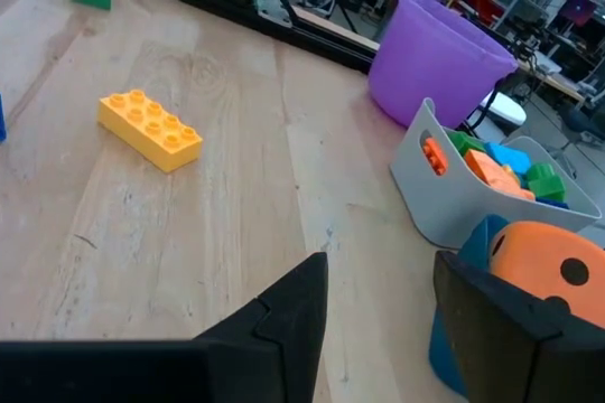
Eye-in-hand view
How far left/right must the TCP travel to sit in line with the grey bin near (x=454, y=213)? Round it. right: 3 inches
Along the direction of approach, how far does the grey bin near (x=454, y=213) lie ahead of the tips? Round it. about 8 inches
